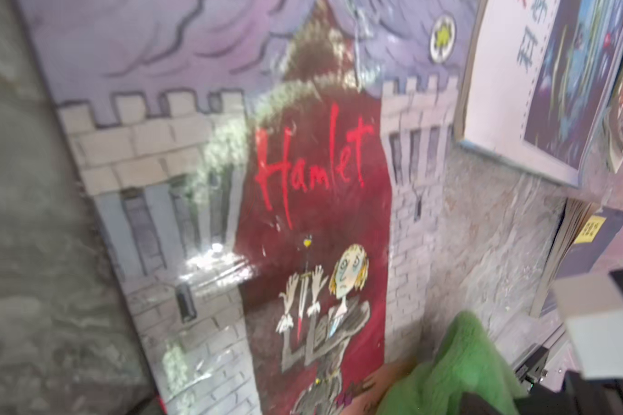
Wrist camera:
If the book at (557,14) were slid left in the camera's view with the gripper held still, would the two get closer?

yes

Does dragging the book rightward take it away from the middle of the image?

yes

